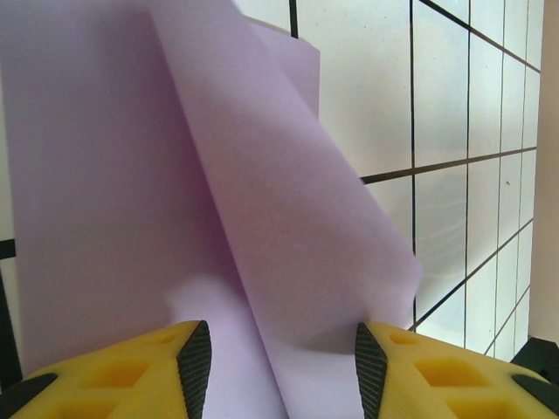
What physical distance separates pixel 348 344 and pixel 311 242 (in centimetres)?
3.6

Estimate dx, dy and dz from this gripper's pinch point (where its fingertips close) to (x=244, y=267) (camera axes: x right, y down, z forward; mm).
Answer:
(-12, -16, 19)

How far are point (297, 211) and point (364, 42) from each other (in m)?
0.101

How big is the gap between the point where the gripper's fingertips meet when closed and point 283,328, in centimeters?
2.4

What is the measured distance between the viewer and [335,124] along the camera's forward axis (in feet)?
0.494

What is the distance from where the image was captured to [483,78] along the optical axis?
29.0 cm

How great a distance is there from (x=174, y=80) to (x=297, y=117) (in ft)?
0.133

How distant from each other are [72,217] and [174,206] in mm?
26

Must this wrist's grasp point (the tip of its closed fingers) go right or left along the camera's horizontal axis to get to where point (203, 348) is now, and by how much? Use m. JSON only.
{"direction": "left", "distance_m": 0.021}

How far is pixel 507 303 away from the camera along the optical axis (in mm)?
412

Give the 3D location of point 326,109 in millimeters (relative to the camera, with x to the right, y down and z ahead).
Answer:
(20, -43, 145)

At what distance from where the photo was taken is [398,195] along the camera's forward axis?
7.71 inches

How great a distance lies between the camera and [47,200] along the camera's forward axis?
77 mm

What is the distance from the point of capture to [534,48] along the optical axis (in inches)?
16.81

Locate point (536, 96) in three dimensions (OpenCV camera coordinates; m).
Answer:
(0.344, -0.153, 0.455)

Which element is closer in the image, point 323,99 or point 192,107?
point 192,107

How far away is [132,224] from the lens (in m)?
0.091

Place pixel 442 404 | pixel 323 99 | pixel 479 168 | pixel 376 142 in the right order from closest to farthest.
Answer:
pixel 442 404, pixel 323 99, pixel 376 142, pixel 479 168

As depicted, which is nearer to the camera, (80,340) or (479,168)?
(80,340)

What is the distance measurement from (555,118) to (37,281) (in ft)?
2.115

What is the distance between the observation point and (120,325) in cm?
9.1

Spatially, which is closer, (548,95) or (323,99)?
(323,99)

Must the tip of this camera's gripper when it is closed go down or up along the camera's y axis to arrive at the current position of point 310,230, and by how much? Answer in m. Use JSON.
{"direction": "up", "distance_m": 0.028}

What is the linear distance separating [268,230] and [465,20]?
0.250 meters

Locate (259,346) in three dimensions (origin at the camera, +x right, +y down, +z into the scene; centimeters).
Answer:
(-0.7, 5.0, 12.7)

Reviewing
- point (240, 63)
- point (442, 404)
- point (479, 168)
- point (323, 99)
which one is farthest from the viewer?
point (479, 168)

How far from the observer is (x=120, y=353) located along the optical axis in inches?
2.85
